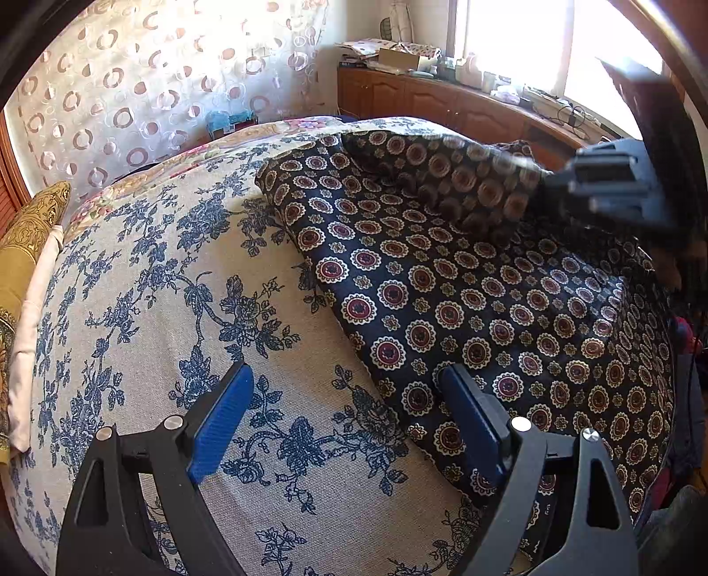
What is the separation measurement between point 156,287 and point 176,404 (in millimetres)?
84

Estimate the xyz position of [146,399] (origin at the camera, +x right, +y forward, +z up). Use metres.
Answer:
(-0.103, 0.104, -0.051)

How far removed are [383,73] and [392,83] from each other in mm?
107

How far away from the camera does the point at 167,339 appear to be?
125 millimetres

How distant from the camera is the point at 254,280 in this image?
0.484 ft

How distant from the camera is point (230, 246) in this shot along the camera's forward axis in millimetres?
166

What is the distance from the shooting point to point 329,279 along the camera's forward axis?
133 mm

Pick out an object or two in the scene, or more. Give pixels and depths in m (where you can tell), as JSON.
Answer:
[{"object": "gold cushion", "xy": [27, 239]}, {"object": "wooden cabinet", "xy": [443, 102], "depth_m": 1.065}, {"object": "bed cover", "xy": [155, 310], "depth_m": 0.136}, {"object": "dark navy garment", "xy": [465, 301]}, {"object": "curtain", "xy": [133, 89]}]

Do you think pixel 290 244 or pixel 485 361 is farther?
pixel 290 244

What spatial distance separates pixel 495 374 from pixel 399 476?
0.061 metres

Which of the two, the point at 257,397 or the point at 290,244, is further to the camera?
the point at 290,244

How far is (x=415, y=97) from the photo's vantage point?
1.178m

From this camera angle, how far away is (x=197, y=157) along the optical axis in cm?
91.0

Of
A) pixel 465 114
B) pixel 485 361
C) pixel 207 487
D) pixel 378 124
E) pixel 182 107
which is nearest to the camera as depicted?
pixel 207 487

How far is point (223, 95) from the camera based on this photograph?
1280mm

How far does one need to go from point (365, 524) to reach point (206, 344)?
0.355ft

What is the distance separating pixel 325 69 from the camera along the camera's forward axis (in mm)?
1449

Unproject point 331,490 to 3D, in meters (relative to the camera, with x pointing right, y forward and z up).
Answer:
(-0.007, 0.083, -0.071)
